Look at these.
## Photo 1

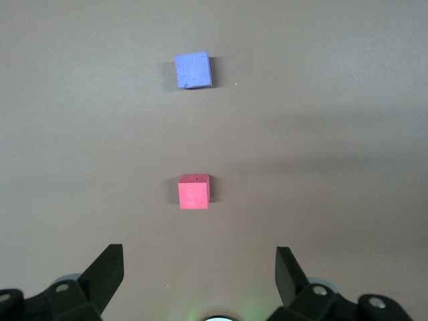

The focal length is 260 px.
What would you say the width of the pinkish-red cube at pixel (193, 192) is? approximately 0.065 m
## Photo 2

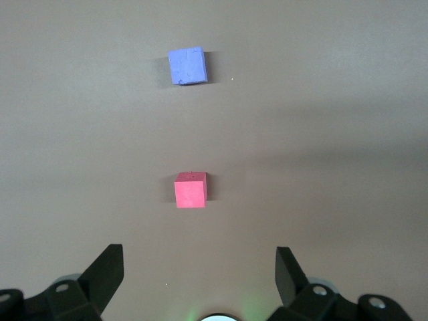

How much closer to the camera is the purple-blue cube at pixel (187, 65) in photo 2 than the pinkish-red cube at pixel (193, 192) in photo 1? 0.081 m
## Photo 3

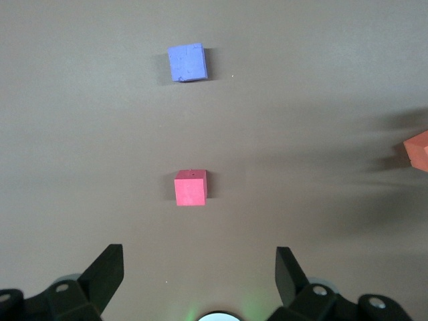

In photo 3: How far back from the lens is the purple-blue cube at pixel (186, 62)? approximately 0.461 m
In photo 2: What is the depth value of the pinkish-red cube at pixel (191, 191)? approximately 0.536 m
